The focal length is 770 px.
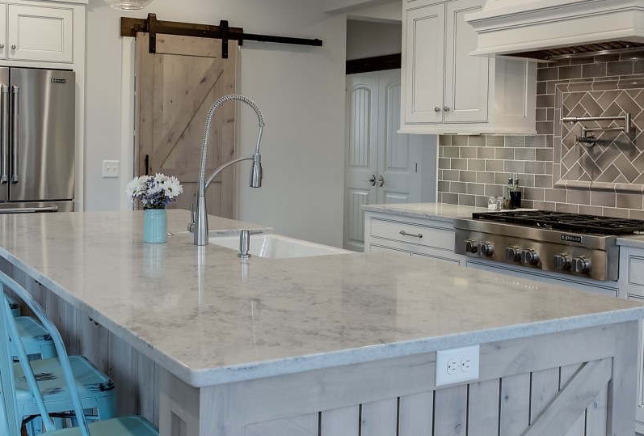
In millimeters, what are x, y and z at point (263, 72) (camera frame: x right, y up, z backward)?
(-475, 1186, -6200)

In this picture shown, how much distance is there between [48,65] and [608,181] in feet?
11.6

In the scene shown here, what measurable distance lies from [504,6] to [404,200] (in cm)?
364

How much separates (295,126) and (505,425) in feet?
15.8

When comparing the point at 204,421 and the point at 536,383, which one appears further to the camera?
the point at 536,383

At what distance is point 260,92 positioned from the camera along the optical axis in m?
6.19

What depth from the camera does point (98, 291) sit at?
192cm

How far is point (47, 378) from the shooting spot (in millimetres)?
2216

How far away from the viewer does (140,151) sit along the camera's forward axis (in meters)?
5.63

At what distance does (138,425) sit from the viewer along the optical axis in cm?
187

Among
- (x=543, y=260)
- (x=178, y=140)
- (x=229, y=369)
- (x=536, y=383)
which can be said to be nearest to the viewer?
(x=229, y=369)

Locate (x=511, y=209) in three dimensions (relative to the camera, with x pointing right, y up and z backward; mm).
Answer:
(1089, 55, -4642)

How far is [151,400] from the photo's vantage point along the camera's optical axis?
2.16 m

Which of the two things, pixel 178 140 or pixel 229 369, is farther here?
pixel 178 140

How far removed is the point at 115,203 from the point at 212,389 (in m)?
4.48

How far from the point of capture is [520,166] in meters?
4.78

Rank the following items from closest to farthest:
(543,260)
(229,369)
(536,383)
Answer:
1. (229,369)
2. (536,383)
3. (543,260)

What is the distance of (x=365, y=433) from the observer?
5.09ft

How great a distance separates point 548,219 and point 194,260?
2.20 meters

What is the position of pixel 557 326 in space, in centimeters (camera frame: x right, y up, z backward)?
(51, -23, -179)

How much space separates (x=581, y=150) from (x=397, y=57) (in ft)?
10.9

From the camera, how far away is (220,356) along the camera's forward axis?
4.55 ft
